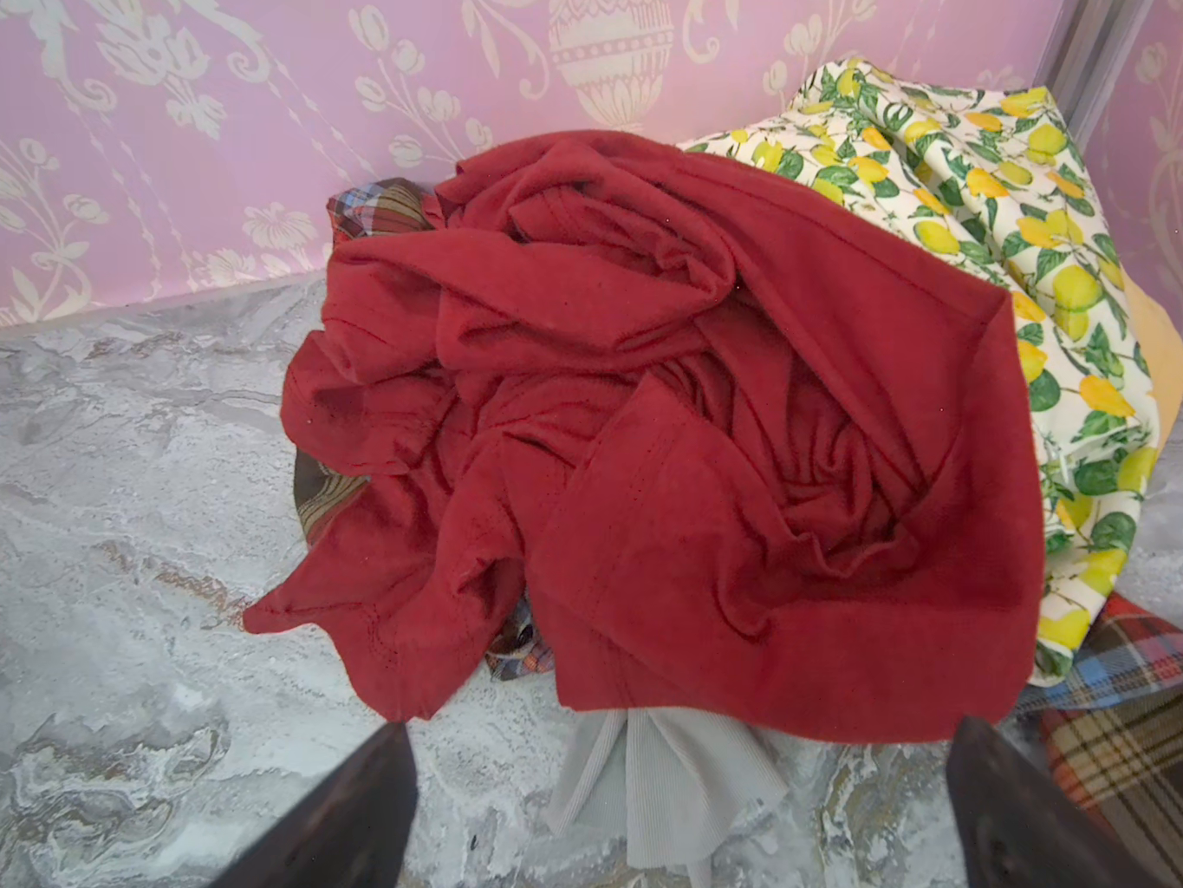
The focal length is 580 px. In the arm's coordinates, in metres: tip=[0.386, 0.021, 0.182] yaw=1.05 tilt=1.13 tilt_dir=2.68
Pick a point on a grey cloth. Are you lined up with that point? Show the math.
Grey cloth: at (663, 784)
Going straight down, the gripper lands at: (717, 837)
Error right in the image ~ -0.021 m
Error up in the image ~ 0.016 m
Image right, in the arm's axes = (cos(yaw), sin(yaw)) = (cos(1.05), sin(1.05)) = (0.498, 0.867)
Image up, in the arm's axes = (-sin(yaw), cos(yaw)) = (-0.867, 0.498)
Move = error right * image right + error up * image up = -0.021 * (0.498, 0.867) + 0.016 * (-0.867, 0.498) = (-0.024, -0.010) m
Target = tip + move = (0.386, 0.021) + (-0.024, -0.010) = (0.362, 0.011) m
Distance to move = sqrt((-0.024)**2 + (-0.010)**2) = 0.026 m
Lined up (within 0.02 m)? 0.026 >= 0.02, so no
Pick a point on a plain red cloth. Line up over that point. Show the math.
Plain red cloth: at (668, 397)
Going straight down, the gripper lands at: (717, 837)
Error right in the image ~ -0.009 m
Error up in the image ~ 0.125 m
Image right, in the arm's axes = (cos(yaw), sin(yaw)) = (cos(1.05), sin(1.05)) = (0.498, 0.867)
Image up, in the arm's axes = (-sin(yaw), cos(yaw)) = (-0.867, 0.498)
Move = error right * image right + error up * image up = -0.009 * (0.498, 0.867) + 0.125 * (-0.867, 0.498) = (-0.113, 0.054) m
Target = tip + move = (0.386, 0.021) + (-0.113, 0.054) = (0.273, 0.075) m
Distance to move = sqrt((-0.113)**2 + 0.054**2) = 0.125 m
Lined up before moving (within 0.02 m)? 0.125 >= 0.02, so no
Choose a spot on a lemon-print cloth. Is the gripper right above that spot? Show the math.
Lemon-print cloth: at (958, 166)
Going straight down, the gripper lands at: (717, 837)
Error right in the image ~ 0.148 m
Error up in the image ~ 0.280 m
Image right, in the arm's axes = (cos(yaw), sin(yaw)) = (cos(1.05), sin(1.05)) = (0.498, 0.867)
Image up, in the arm's axes = (-sin(yaw), cos(yaw)) = (-0.867, 0.498)
Move = error right * image right + error up * image up = 0.148 * (0.498, 0.867) + 0.280 * (-0.867, 0.498) = (-0.169, 0.268) m
Target = tip + move = (0.386, 0.021) + (-0.169, 0.268) = (0.217, 0.289) m
Distance to move = sqrt((-0.169)**2 + 0.268**2) = 0.317 m
Lined up (within 0.02 m)? 0.317 >= 0.02, so no
